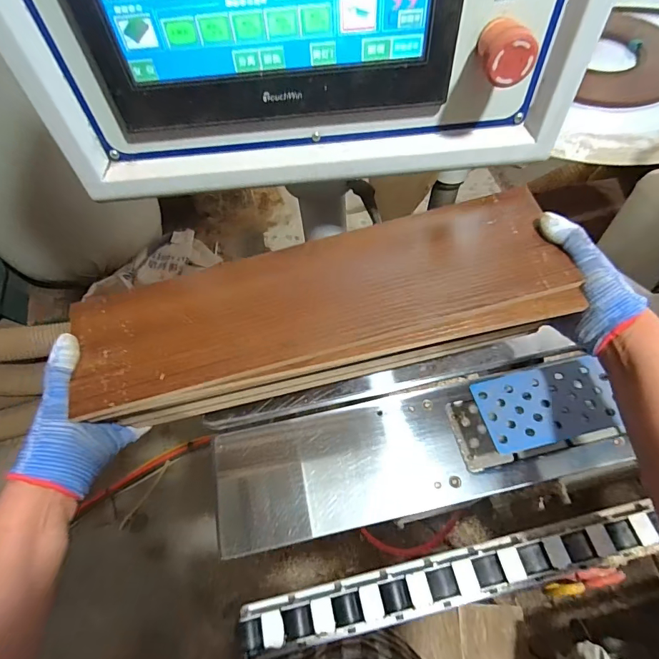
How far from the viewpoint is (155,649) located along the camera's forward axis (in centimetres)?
113.7

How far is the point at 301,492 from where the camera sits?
1.551 ft

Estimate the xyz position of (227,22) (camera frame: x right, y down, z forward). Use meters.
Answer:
(-0.072, -0.218, 0.290)

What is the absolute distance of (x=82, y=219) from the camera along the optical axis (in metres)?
1.475

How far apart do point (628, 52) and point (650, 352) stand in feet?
3.149

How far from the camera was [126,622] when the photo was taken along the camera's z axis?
116.4 centimetres

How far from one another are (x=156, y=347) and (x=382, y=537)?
3.610 feet

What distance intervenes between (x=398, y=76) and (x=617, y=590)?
1.488 metres

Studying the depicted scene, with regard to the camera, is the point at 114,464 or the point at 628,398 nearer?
the point at 628,398

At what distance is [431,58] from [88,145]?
0.295 metres

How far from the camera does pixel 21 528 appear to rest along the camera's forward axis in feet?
1.044

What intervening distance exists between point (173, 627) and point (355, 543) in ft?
1.853

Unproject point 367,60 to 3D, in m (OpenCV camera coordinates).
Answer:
(0.029, -0.207, 0.315)

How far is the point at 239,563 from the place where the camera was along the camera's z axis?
4.077ft

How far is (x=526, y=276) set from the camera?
373 millimetres

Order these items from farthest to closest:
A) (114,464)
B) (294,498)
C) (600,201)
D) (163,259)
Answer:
(163,259) > (114,464) > (600,201) > (294,498)

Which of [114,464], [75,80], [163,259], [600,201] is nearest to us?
[75,80]

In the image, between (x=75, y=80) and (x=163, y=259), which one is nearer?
(x=75, y=80)

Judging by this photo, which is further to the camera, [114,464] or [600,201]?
[114,464]

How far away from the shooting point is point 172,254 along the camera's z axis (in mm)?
1683

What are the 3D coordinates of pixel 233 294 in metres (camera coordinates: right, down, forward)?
(-0.092, -0.033, 0.393)

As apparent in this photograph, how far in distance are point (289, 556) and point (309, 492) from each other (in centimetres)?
93.0

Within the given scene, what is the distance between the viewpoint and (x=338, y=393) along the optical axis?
1.634ft
